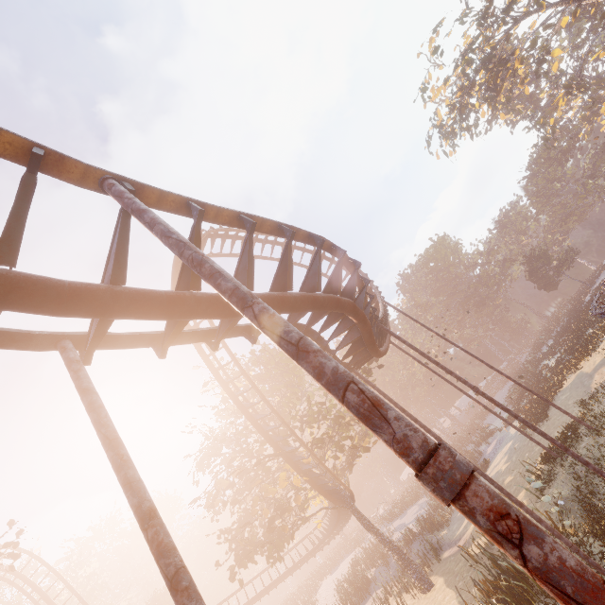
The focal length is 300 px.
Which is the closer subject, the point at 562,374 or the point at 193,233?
the point at 193,233

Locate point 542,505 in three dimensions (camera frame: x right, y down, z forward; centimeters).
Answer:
(1068, 904, 1348)

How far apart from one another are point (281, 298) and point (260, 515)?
1822 cm

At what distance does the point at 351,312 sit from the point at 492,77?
34.7m

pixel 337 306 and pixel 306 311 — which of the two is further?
pixel 337 306

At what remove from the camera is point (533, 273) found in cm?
4594

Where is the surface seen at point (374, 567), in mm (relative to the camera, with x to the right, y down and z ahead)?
(6795, 24914, 28422)

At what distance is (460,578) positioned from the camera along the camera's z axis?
1600 centimetres

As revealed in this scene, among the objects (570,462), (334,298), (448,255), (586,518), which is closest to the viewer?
(334,298)

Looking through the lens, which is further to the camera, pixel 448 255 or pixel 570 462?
pixel 448 255

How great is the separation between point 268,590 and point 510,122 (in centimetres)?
7943

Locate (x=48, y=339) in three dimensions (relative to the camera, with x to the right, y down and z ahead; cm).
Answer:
(-313, 46, 372)

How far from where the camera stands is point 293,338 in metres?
1.71

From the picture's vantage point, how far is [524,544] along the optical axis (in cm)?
107

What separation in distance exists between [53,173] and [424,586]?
24.9 m

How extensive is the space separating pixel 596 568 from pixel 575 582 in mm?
11448

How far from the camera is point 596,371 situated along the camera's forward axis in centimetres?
1981

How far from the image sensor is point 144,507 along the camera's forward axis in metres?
2.54

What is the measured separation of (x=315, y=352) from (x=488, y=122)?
7176 cm

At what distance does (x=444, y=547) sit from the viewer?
69.1 ft

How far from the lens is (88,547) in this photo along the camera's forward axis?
61.1 metres

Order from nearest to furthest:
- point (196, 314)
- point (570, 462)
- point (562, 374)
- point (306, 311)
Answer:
point (196, 314), point (306, 311), point (570, 462), point (562, 374)

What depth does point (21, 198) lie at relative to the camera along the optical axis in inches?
104
